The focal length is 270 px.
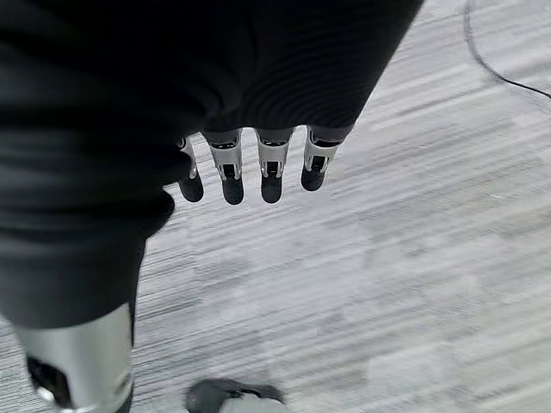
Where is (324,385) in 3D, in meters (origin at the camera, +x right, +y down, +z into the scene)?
(0.131, 0.352, 0.579)

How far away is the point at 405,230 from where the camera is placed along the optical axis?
0.607 meters

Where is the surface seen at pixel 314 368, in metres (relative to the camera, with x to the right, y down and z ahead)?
(0.113, 0.323, 0.589)

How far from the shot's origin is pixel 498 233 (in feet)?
1.865

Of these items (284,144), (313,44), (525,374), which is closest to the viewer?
(313,44)

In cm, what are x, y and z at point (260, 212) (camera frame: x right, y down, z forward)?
(-0.5, -1.9, 69.0)

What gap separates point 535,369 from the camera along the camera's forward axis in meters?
0.504

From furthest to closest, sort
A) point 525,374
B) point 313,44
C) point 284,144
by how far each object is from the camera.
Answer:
point 525,374 → point 284,144 → point 313,44

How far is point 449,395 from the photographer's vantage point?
529mm

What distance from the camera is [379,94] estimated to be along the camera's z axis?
0.698 metres

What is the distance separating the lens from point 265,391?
0.597 m

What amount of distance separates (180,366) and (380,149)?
2.323 ft

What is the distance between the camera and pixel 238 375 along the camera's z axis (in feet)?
2.013

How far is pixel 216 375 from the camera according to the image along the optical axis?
2.039 ft

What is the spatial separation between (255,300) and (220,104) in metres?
0.615

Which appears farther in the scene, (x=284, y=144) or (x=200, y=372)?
(x=200, y=372)

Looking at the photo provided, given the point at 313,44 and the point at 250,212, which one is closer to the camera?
the point at 313,44

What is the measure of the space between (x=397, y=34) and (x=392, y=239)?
0.609m

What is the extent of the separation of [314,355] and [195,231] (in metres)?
0.416

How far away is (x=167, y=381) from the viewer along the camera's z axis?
64.0 centimetres

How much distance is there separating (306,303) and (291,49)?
2.001 ft

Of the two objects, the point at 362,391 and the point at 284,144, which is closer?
the point at 284,144

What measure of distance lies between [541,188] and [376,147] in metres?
0.348
